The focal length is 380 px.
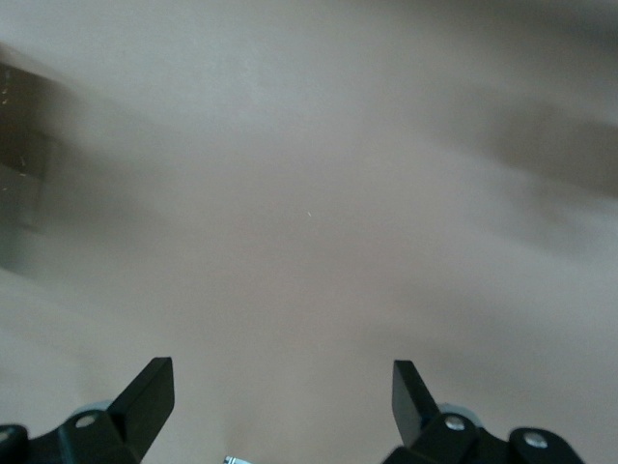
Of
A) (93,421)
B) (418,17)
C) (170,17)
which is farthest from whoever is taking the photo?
(170,17)

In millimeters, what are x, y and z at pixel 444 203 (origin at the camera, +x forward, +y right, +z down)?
(572, 204, -46)

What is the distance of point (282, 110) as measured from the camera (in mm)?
583

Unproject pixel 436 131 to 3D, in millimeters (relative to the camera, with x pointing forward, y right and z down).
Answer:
(557, 188, -152)

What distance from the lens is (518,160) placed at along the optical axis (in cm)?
54.8

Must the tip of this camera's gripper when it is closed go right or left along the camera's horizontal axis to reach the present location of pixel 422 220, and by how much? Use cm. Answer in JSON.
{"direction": "right", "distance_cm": 18.3}

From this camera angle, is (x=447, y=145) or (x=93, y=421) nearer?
(x=93, y=421)

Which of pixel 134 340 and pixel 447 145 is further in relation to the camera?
pixel 134 340

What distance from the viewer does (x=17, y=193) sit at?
2.201ft

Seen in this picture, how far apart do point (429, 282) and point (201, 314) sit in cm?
39.3

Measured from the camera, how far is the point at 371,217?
591 mm

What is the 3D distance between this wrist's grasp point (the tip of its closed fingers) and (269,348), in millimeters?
511

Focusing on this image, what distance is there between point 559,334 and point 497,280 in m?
0.130

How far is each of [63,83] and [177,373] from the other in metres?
0.543

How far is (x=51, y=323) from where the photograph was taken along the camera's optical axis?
2.317 ft

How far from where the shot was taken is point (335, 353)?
2.085 ft

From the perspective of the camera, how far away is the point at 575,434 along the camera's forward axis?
60.1 cm

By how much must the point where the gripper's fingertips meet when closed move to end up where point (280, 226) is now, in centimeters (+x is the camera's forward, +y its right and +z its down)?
(45.0, -4.0, -7.1)

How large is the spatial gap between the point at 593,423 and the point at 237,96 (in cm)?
77.2

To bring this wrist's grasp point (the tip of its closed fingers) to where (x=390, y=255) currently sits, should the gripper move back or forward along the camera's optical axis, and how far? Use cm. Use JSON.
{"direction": "forward", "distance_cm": 43.2}

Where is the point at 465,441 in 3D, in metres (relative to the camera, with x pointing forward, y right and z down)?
(0.098, 0.041, 0.055)

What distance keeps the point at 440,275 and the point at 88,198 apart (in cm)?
61.4

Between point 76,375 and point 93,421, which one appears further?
point 76,375

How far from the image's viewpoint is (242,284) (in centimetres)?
63.9

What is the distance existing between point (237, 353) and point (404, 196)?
394 millimetres

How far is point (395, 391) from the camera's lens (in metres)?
0.142

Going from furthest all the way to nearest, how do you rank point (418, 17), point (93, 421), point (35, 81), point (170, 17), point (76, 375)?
point (76, 375) → point (35, 81) → point (170, 17) → point (418, 17) → point (93, 421)
